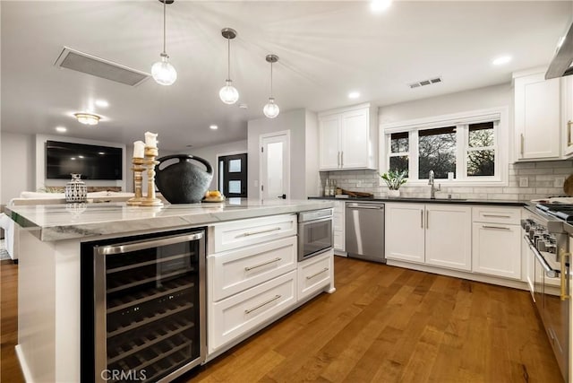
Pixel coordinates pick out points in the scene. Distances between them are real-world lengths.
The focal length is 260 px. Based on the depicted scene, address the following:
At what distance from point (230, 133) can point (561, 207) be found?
19.1 feet

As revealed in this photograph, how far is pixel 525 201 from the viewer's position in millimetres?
2873

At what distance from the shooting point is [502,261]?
2770mm

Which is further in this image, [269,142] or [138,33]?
[269,142]

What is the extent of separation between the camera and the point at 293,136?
14.6ft

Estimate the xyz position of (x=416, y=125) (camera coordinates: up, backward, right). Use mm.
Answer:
(985, -3895, 1936)

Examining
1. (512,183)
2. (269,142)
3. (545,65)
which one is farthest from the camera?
(269,142)

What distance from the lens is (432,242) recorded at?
10.4 feet

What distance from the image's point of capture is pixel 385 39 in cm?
232

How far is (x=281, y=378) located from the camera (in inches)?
55.9

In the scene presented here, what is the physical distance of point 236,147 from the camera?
763 centimetres

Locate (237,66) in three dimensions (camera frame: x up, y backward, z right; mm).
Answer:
(1354, -2850, -531)

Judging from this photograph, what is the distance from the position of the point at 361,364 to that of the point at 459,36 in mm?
2669

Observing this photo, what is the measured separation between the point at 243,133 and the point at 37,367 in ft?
18.4

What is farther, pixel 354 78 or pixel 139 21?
pixel 354 78

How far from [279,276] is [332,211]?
90cm

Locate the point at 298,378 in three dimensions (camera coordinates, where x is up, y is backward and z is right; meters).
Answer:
(-1.01, -1.43, 0.07)

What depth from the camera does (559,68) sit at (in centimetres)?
177

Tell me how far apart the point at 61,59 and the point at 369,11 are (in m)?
2.91

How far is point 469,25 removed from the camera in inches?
83.0

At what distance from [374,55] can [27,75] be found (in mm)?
3861

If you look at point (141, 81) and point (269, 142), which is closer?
point (141, 81)

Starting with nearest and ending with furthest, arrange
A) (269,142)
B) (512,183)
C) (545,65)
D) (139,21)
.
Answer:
(139,21) < (545,65) < (512,183) < (269,142)
